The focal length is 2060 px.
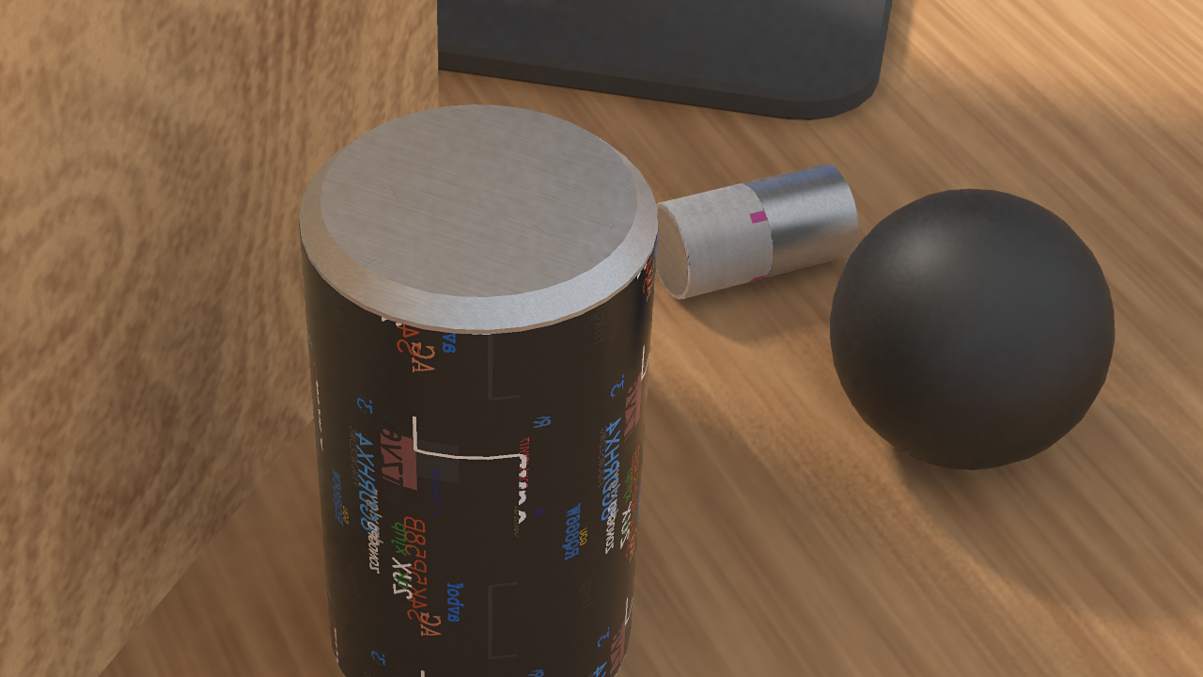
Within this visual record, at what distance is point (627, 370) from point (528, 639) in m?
0.064

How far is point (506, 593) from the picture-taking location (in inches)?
15.80

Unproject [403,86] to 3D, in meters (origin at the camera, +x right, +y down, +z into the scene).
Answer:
(-0.048, -0.061, 0.498)

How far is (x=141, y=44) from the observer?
0.385 m

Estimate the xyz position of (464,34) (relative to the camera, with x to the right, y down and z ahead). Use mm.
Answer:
(-41, -92, 622)

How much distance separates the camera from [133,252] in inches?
15.97

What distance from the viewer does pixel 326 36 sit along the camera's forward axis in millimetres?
453

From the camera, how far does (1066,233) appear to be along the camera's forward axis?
18.70 inches

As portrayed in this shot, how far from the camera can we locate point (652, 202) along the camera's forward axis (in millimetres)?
384

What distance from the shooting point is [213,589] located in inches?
18.32

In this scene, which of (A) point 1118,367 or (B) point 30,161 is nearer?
(B) point 30,161

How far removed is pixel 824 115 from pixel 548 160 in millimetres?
238

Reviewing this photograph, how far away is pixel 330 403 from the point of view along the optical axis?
0.387 metres

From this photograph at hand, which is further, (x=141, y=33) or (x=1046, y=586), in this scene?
(x=1046, y=586)

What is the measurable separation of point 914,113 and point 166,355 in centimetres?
27.1

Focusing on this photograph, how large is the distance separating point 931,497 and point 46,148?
0.758 ft

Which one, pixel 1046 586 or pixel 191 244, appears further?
pixel 1046 586
